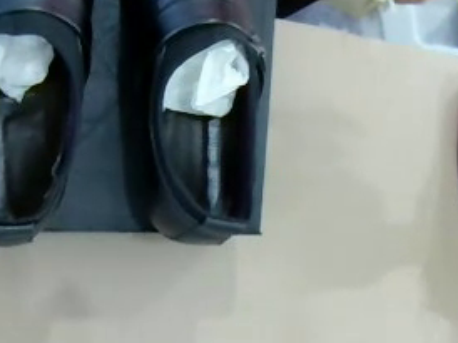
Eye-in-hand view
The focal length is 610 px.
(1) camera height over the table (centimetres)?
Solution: 47.3 centimeters
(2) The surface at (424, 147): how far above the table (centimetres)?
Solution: 0.0 centimeters
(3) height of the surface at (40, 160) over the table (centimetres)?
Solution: 11.9 centimeters
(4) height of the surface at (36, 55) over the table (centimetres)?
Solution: 13.9 centimeters
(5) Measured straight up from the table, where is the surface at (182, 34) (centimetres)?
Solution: 17.5 centimeters
